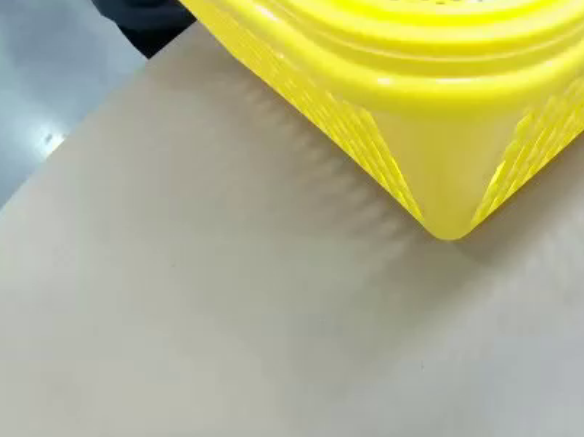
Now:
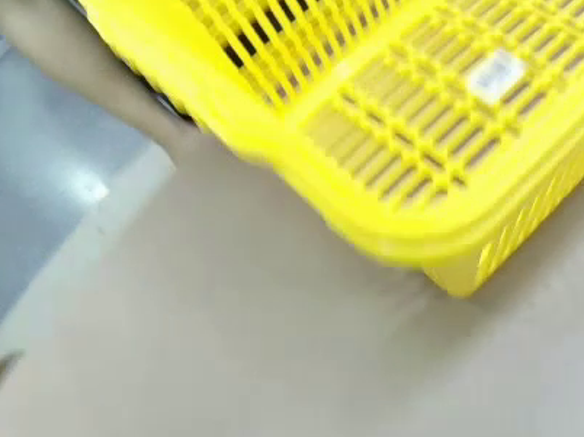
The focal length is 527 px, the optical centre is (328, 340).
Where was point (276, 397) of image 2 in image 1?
[215, 356]
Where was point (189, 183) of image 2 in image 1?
[134, 104]
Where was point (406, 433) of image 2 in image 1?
[373, 409]
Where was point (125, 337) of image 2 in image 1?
[46, 280]
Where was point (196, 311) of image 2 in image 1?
[127, 250]
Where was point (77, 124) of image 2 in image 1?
[43, 77]
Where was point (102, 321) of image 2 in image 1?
[22, 261]
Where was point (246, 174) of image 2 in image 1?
[199, 94]
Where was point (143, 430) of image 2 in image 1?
[57, 391]
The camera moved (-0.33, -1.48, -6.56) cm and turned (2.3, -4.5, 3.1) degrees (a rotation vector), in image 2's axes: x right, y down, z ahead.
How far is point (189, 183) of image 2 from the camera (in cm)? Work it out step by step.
Match in image 1: (134, 104)
Lens distortion: too large to triangulate
Depth ≈ 39.7 cm
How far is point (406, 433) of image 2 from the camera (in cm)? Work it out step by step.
Match in image 1: (373, 409)
Lens distortion: small
Corrected for the turn = (373, 409) rotated by (-2.3, 4.5, -3.1) degrees = (420, 428)
Disparity in x = 420 - 406 = 14 px
Pixels from centre = 420 - 328 = 92 px
Depth = (focal length * move right - pixels from centre * move ahead) / disparity = (527 * (-0.33) - 92 * (-6.56)) / 14 = (-173.91 - (-603.52)) / 14 = 429.61 / 14 = 30.7 cm
